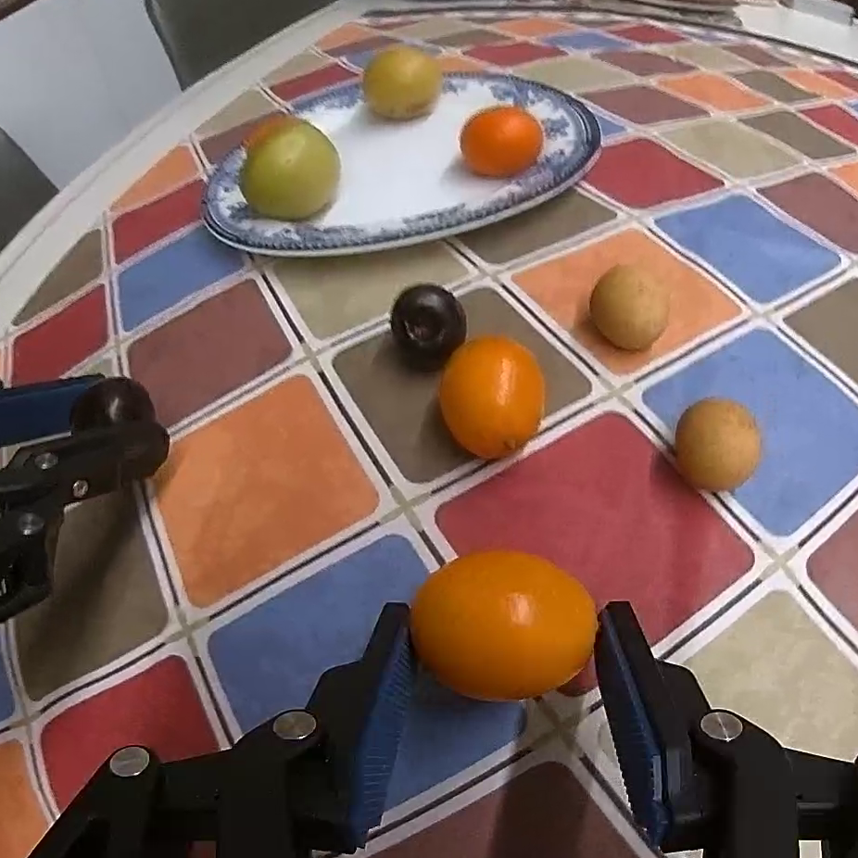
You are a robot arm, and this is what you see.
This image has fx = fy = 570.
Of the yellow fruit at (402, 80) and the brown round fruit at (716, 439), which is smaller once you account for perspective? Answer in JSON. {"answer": "brown round fruit"}
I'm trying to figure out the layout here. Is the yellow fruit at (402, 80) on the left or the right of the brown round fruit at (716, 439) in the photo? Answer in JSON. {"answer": "left"}
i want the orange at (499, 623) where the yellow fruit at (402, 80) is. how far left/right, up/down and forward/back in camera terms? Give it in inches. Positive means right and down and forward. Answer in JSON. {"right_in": -2.3, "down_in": -9.8, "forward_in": 6.9}
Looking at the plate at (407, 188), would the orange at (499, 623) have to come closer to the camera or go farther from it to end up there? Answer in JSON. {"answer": "farther"}
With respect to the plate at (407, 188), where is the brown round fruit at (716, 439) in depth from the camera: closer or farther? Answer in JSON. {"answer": "closer"}
